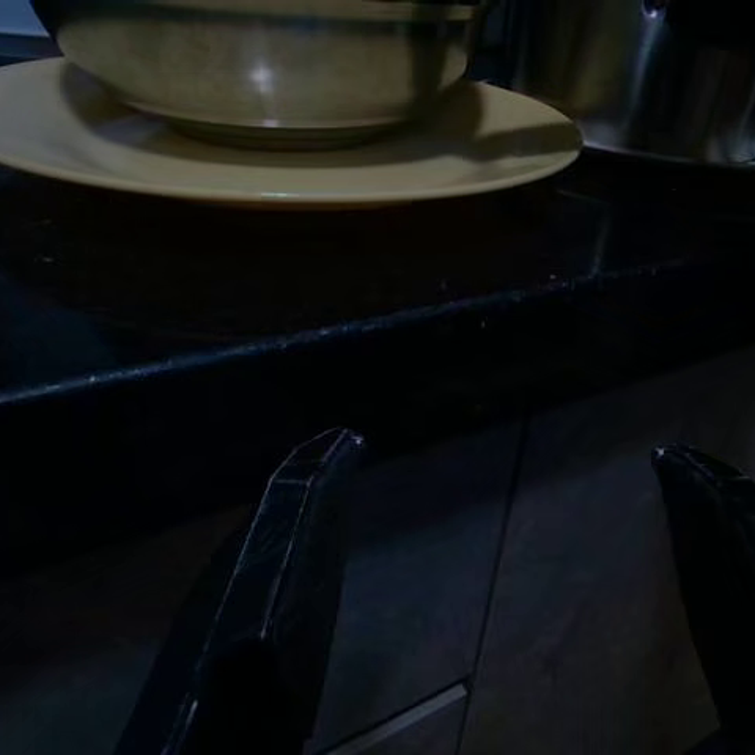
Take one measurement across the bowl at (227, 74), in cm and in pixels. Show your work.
Real span: about 13.4 cm
Opposite edges: (92, 74), (463, 74)
Span in pixels = 463 - 92 = 371 px
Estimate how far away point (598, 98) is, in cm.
29.5
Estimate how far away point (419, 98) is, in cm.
24.3
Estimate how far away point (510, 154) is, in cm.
25.5
